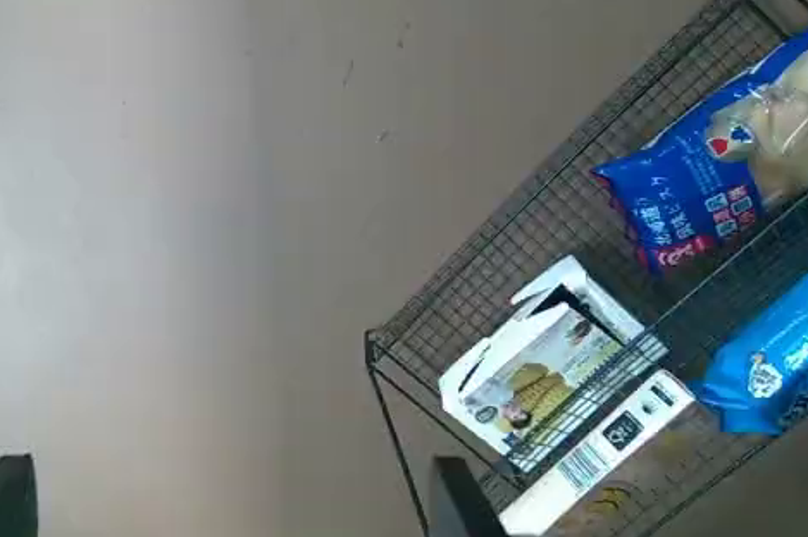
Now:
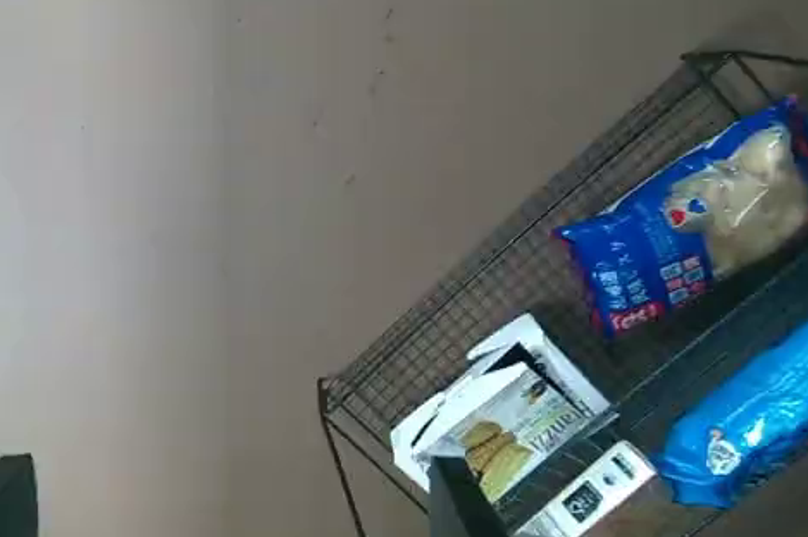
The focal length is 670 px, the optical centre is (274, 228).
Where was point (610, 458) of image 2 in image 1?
[649, 388]
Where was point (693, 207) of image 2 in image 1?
[736, 135]
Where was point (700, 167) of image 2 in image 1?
[743, 94]
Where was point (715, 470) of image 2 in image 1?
[757, 394]
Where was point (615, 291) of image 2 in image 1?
[659, 227]
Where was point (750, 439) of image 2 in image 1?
[793, 362]
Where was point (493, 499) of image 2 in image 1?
[539, 439]
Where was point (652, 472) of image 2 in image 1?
[691, 398]
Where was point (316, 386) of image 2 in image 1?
[363, 338]
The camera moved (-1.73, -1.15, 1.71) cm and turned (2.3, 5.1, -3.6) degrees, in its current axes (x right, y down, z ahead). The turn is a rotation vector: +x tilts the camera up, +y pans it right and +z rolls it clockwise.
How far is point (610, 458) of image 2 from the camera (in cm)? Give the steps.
Same point in image 1: (649, 388)
Lens distortion: small
Corrected for the turn = (649, 388) rotated by (-2.3, -5.1, 3.6) degrees = (567, 430)
Parallax in x = 567 - 610 = -43 px
Pixels from centre = 567 - 274 = 293 px
Depth = (focal length * move right - pixels from centre * move ahead) / parallax = (670 * (-1.73) - 293 * 1.71) / (-43) = (-1159.1 - 501.03) / (-43) = -1660.13 / (-43) = 38.6 cm
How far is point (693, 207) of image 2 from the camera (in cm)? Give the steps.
Same point in image 1: (736, 135)
Lens distortion: small
Corrected for the turn = (736, 135) rotated by (-2.3, -5.1, 3.6) degrees = (655, 192)
Parallax in x = 655 - 693 = -38 px
Pixels from centre = 655 - 274 = 381 px
Depth = (focal length * move right - pixels from centre * move ahead) / parallax = (670 * (-1.73) - 381 * 1.71) / (-38) = (-1159.1 - 651.51) / (-38) = -1810.61 / (-38) = 47.6 cm
